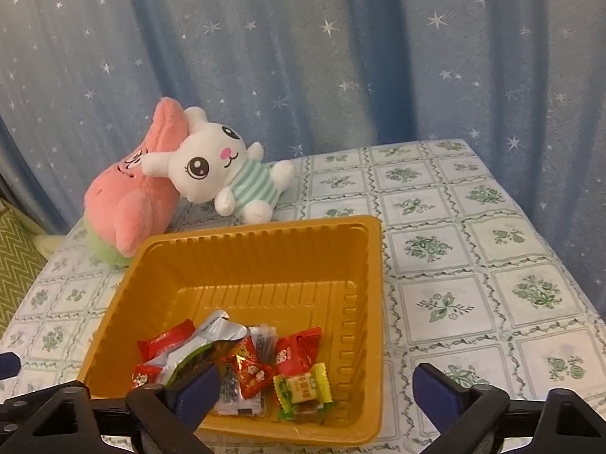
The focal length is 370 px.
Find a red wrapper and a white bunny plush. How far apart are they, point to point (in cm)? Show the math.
Red wrapper: at (297, 351), depth ≈ 30.0 cm
White bunny plush: at (213, 165), depth ≈ 42.3 cm
Difference in the image plane ≈ 23.1 cm
Depth difference = 42.3 − 30.0 = 12.3 cm
Straight-line distance = √(difference in the image plane² + depth difference²) = √(23.1² + 12.3²) = 26.2 cm
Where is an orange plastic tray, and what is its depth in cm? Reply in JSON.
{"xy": [294, 276], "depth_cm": 38.2}
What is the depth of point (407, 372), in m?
0.296
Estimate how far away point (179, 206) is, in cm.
57.6
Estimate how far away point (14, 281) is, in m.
0.900
